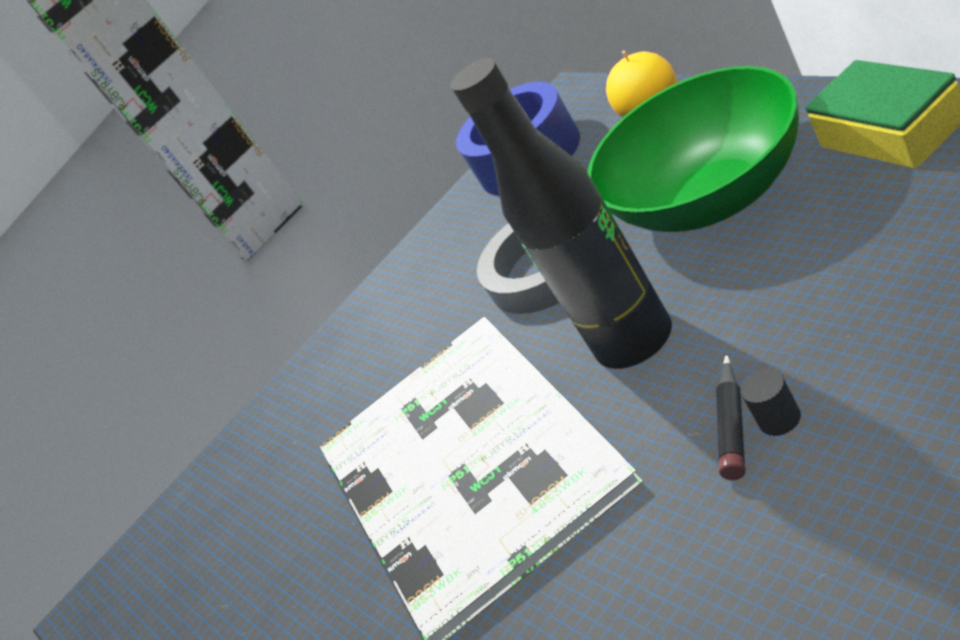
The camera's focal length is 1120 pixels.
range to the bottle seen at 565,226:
70 centimetres.
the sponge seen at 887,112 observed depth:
76 centimetres.
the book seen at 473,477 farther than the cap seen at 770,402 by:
11 centimetres.
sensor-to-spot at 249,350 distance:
268 centimetres.
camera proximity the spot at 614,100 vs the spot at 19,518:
The spot at 614,100.
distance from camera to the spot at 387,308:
98 centimetres.
